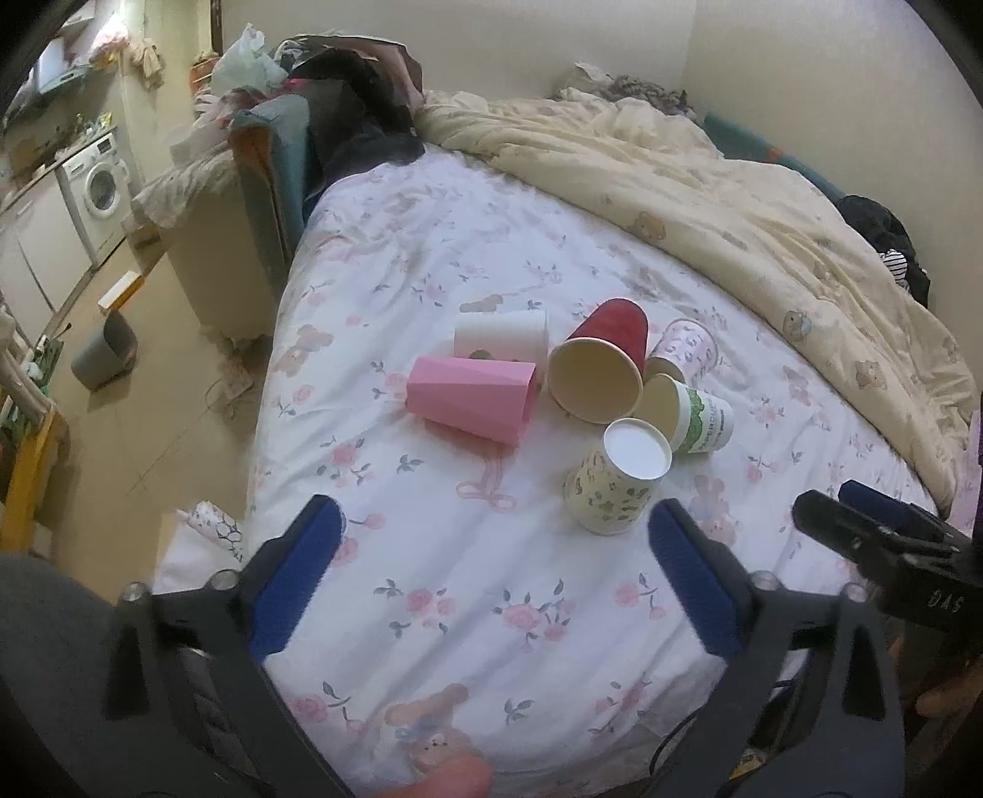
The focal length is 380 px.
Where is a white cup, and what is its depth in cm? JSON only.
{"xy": [501, 335], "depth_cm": 32.1}
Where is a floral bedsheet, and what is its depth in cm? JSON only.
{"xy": [467, 602], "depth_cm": 22.4}
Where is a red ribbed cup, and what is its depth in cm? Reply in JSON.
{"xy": [606, 363], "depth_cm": 29.9}
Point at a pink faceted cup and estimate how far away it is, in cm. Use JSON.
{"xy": [470, 396], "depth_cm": 28.3}
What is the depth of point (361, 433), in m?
0.296
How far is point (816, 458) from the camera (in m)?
0.320
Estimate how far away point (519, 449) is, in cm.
31.5
